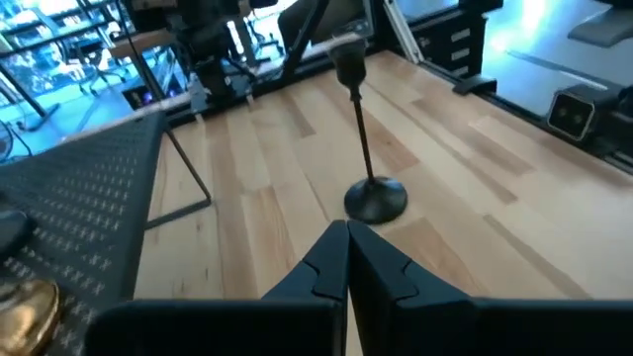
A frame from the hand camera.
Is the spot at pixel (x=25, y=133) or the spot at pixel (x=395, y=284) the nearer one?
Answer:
spot at pixel (x=395, y=284)
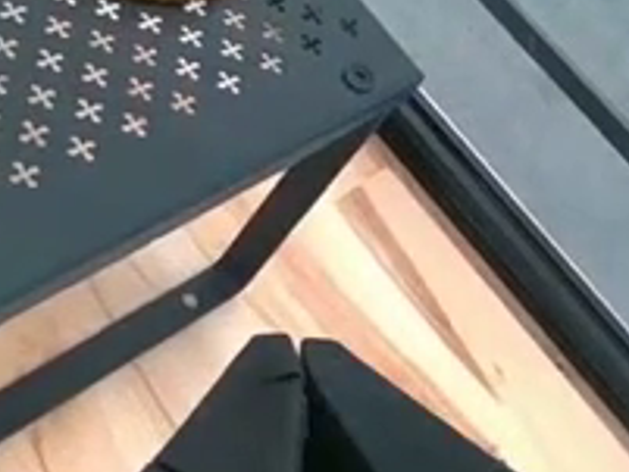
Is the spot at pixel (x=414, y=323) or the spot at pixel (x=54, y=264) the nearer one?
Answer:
spot at pixel (x=54, y=264)
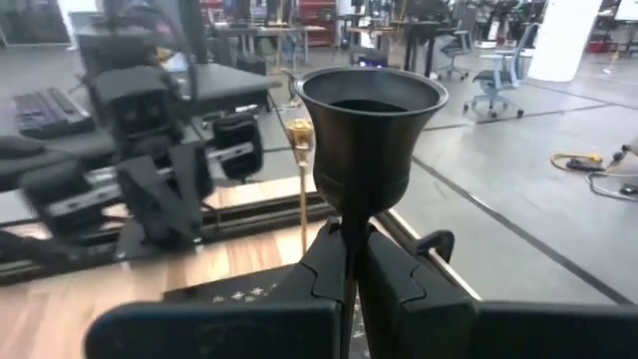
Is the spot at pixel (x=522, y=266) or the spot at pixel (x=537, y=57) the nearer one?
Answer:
spot at pixel (x=522, y=266)
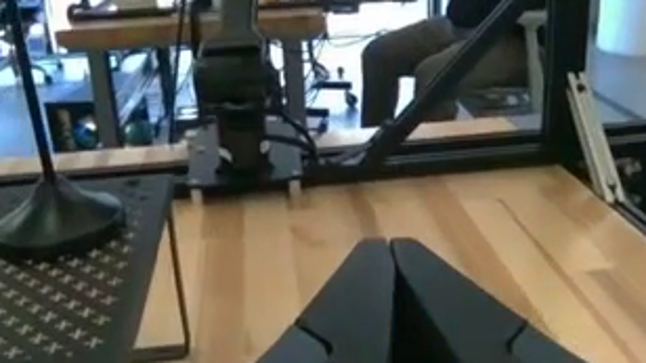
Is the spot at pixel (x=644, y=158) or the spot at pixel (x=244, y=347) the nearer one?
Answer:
spot at pixel (x=244, y=347)
